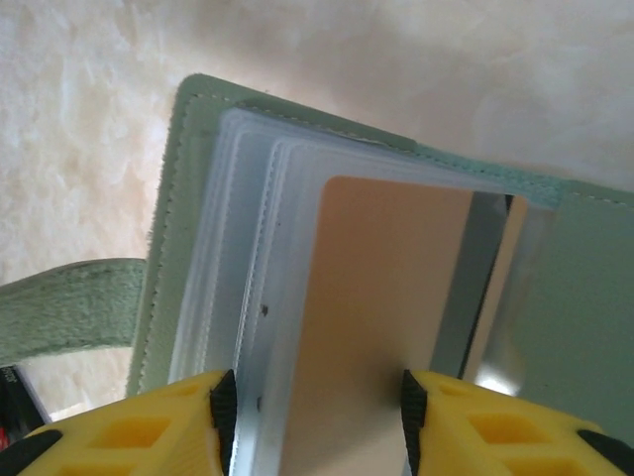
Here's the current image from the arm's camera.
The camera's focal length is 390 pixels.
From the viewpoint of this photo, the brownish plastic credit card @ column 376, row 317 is 9 centimetres away.
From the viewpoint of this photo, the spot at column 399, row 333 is 10 centimetres away.
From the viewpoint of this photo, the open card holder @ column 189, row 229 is 8 centimetres away.
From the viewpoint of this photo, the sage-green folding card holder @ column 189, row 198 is 8 centimetres away.
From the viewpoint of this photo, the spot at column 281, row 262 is 8 centimetres away.
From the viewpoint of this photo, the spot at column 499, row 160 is 10 centimetres away.
